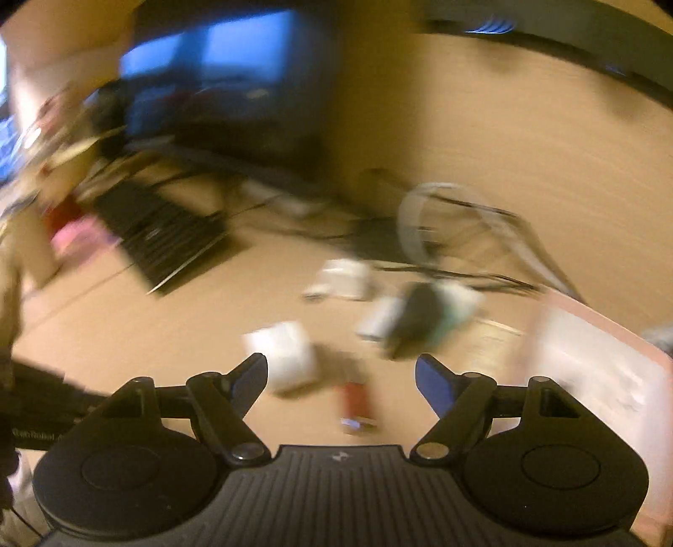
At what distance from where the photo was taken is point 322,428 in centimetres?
23.5

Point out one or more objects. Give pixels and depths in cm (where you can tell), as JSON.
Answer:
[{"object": "red lipstick tube", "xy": [357, 404], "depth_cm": 24.0}, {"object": "pink box", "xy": [605, 370]}, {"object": "white round jar", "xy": [286, 357], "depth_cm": 23.5}]

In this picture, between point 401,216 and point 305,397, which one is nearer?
point 305,397

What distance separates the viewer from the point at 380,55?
34.7 cm

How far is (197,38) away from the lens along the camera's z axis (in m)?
0.365

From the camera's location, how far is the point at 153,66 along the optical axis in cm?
46.5

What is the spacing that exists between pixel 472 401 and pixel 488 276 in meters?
0.360

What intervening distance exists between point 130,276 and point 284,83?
12.95 inches

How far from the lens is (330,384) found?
26.9cm

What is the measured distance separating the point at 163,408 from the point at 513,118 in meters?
0.400

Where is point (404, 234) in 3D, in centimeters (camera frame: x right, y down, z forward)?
(8.7, -6.4, 40.3)

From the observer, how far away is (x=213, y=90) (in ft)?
1.294

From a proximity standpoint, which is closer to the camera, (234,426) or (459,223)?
(234,426)

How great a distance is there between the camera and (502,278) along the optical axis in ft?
1.258

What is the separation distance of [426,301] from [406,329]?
3.4cm

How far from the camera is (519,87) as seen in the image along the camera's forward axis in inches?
10.23

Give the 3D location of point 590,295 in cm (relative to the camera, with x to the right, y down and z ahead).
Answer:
(32.2, 1.5, 30.5)

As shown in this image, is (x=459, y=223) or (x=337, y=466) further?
(x=459, y=223)
